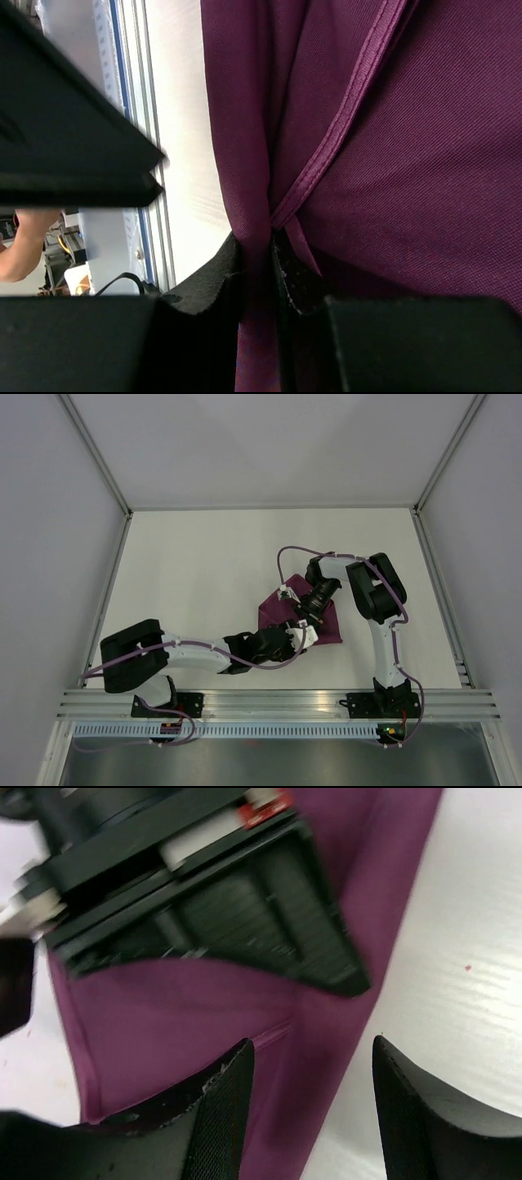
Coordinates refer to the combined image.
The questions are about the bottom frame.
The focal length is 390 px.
What's the camera's distance to the cloth seen at (171,1016) in centimeters? Format: JSON
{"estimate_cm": 23.5}

Looking at the image, is the cloth seen at (171,1016) situated on the gripper's left or right? Format: JSON
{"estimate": "left"}

